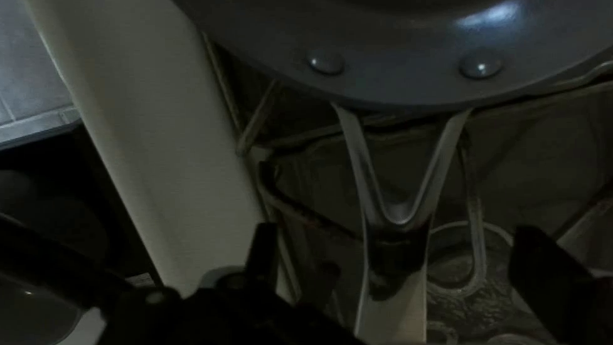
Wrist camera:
the spot at 332,137 depth (from camera) ... 0.24 meters.
camera range to the spot at 61,85 ... 1.19 meters.
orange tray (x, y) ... Not in view.
measured depth of the handle at 393,319 ... 0.17 meters.
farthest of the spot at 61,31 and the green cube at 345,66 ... Green cube not visible.
